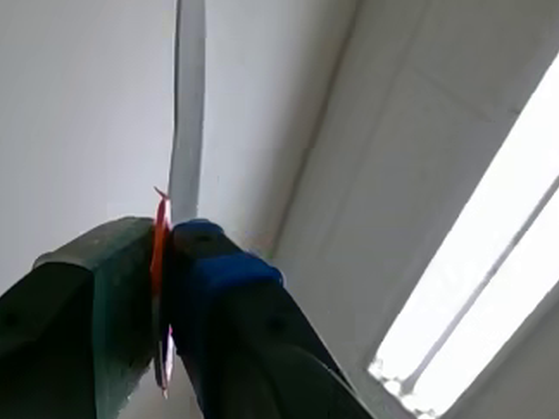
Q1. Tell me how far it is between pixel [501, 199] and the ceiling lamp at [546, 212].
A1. Pixel [501, 199] and the ceiling lamp at [546, 212] sit about 0.10 m from each other.

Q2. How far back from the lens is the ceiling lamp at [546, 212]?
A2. The z-distance from the camera to the ceiling lamp at [546, 212] is 1.40 m.

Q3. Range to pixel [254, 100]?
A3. From the lens, pixel [254, 100] is about 1.56 m away.

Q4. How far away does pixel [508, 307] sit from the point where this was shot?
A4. Pixel [508, 307] lies at roughly 1.55 m from the camera.

